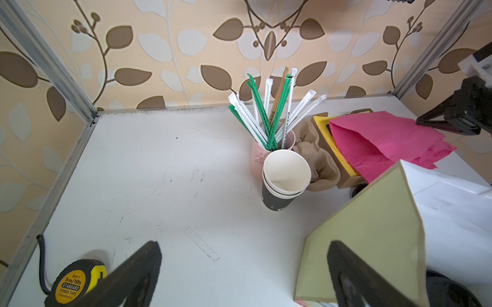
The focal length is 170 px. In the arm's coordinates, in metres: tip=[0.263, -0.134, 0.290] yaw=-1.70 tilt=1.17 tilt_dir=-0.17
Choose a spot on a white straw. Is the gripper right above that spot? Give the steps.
White straw: pixel (294, 69)
Spot straight below the gripper: (230, 292)
Gap right in the image ≈ 0.105 m
Gap up in the image ≈ 0.310 m
Image right, in the arm's axes = (cos(yaw), sin(yaw)) = (cos(-1.70), sin(-1.70)) = (-0.129, -0.992)
Image up, in the arm's axes = (-sin(yaw), cos(yaw)) = (0.992, -0.129)
Move = gap right × image right + gap up × image up = 0.105 × (-0.129, -0.992) + 0.310 × (0.992, -0.129) = (0.294, -0.144) m
New position = tip + move = (0.263, -0.134) + (0.294, -0.144) = (0.557, -0.278) m
Distance to move = √(0.294² + (-0.144)²) = 0.327 m
Lined up (within 0.02 m)? 0.327 ≥ 0.02, so no
